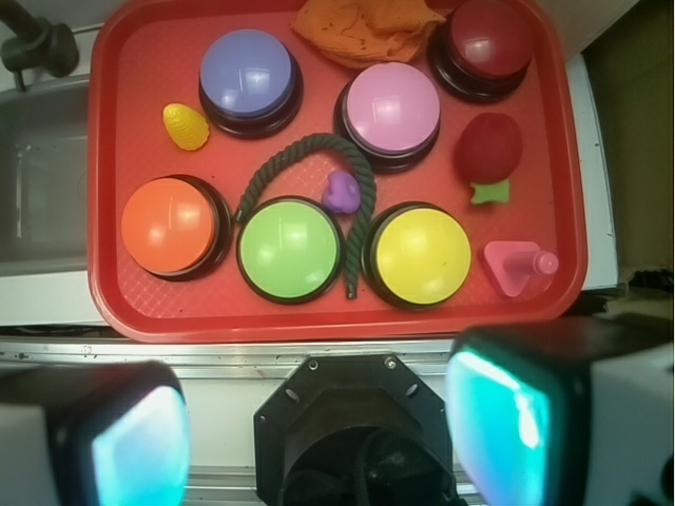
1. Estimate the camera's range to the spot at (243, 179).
30.6 centimetres
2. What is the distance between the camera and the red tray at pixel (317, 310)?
30.1 centimetres
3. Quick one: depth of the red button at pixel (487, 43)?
26.2 centimetres
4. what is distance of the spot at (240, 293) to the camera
30.3 centimetres
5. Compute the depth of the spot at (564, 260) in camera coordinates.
29.3 centimetres
